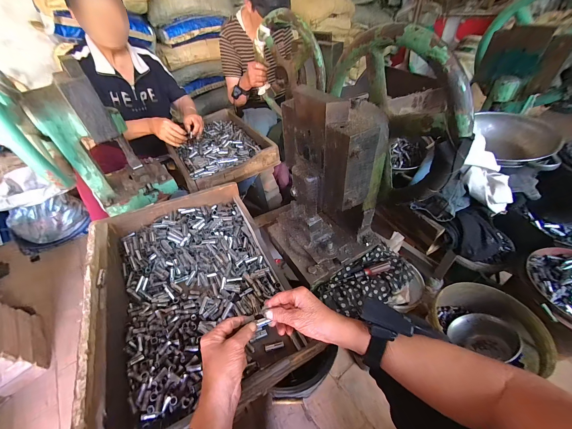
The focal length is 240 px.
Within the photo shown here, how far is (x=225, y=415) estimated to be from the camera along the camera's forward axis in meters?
0.294

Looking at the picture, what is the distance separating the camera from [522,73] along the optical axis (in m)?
0.677

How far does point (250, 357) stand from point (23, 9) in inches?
76.69

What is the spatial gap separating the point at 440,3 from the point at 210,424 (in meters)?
2.575

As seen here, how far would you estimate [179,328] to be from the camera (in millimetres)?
481

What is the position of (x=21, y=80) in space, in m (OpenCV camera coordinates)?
(-1.468, -0.746, 1.332)

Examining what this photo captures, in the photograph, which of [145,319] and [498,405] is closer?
[498,405]

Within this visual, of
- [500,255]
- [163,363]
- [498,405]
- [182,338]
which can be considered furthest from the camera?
[500,255]

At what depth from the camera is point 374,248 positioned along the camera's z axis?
59.1 centimetres

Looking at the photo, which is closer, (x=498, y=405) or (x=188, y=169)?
(x=498, y=405)

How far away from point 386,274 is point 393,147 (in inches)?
15.18

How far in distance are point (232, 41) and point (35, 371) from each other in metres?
1.427

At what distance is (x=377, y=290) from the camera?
1.729ft

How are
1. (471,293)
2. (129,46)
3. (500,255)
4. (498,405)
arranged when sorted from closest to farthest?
(498,405), (471,293), (500,255), (129,46)

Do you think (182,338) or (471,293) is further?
(471,293)

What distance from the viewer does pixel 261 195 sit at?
38.56 inches

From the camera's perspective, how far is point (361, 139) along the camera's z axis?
347mm

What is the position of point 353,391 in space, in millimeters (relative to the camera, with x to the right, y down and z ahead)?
(201, 529, 719)

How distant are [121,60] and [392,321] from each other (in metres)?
1.269

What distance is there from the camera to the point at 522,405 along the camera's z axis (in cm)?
26.4

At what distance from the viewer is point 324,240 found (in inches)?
23.08

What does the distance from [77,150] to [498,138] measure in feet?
4.343

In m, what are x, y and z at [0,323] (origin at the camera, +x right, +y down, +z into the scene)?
(-0.915, 0.351, 0.769)
